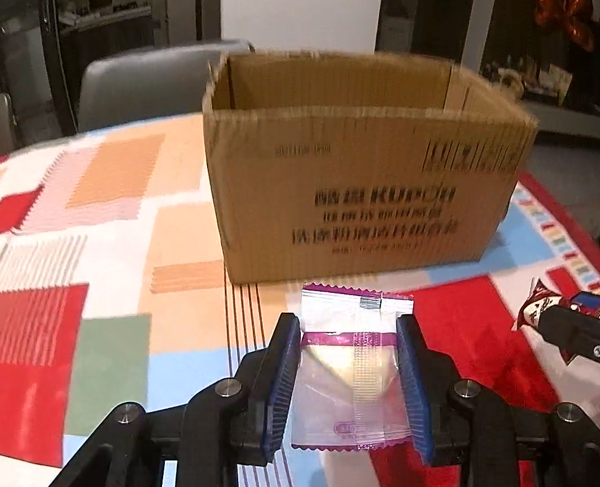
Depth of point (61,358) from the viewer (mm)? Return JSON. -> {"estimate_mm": 228}
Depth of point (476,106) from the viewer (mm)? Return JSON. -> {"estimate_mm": 279}
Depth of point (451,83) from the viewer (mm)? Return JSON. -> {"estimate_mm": 308}
